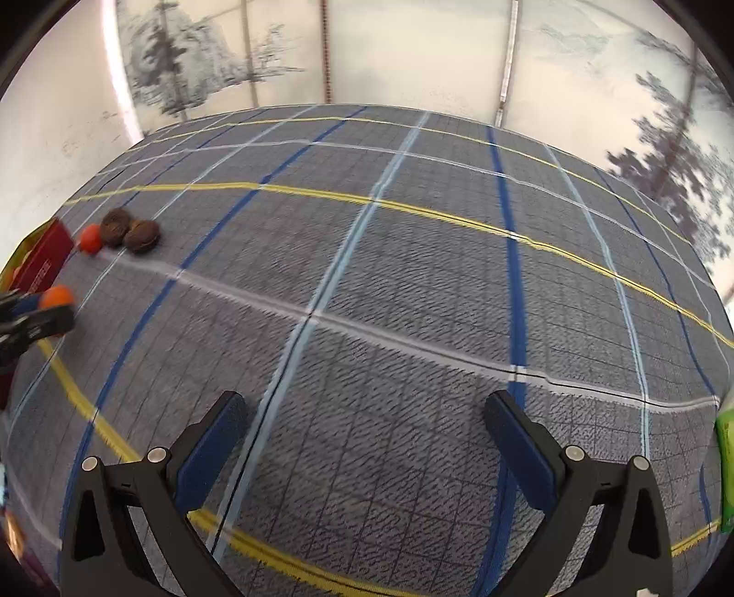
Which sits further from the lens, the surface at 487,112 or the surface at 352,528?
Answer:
the surface at 487,112
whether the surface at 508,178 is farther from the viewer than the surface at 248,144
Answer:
no
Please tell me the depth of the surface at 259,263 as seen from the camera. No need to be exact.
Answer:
16 centimeters
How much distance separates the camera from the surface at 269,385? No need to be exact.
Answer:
12 centimeters
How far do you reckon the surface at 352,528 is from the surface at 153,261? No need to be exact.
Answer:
22 centimeters
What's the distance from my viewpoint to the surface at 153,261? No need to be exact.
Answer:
17 centimeters
